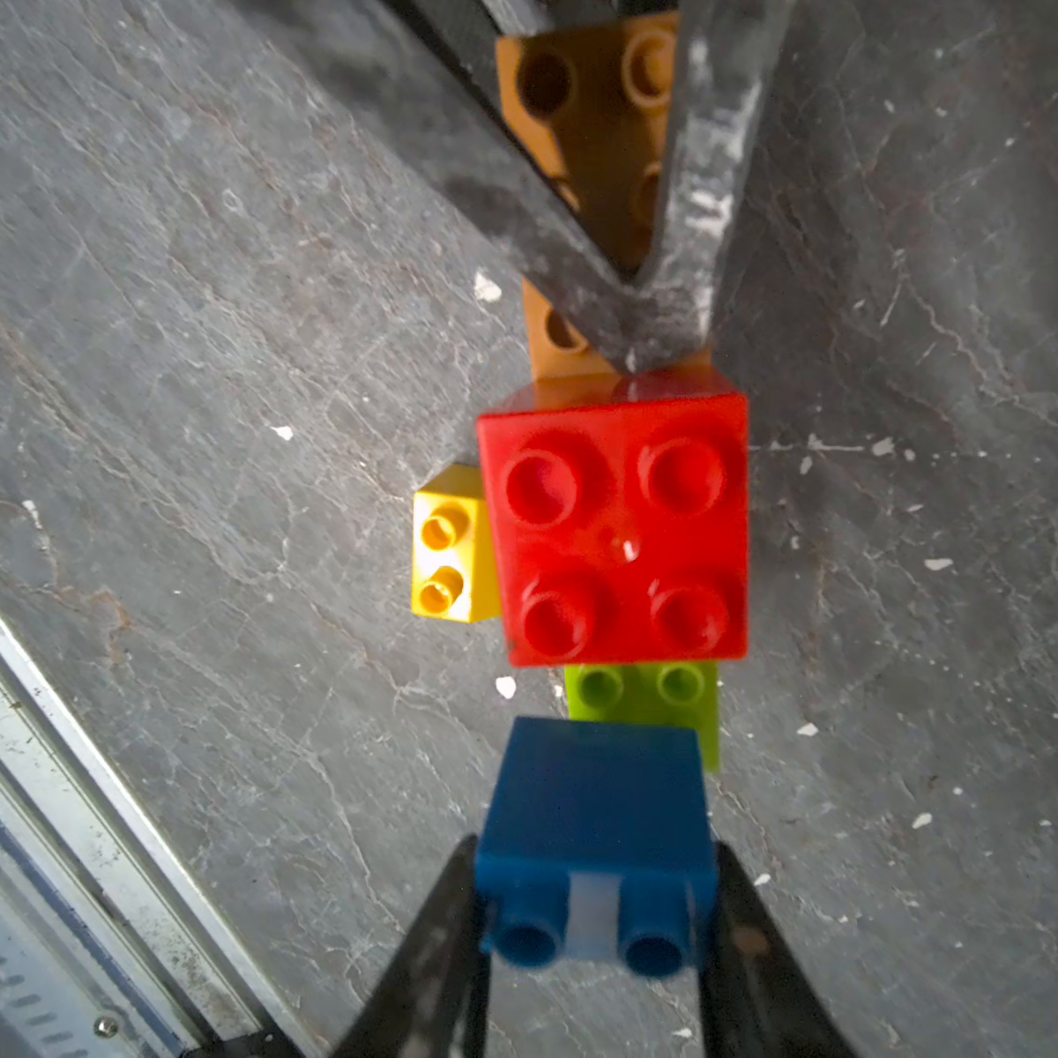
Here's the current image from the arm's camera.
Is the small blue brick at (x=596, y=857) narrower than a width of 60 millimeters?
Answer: yes
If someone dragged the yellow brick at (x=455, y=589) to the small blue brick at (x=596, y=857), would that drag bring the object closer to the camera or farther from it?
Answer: closer
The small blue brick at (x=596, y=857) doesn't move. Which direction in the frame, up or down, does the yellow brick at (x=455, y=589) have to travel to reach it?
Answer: down
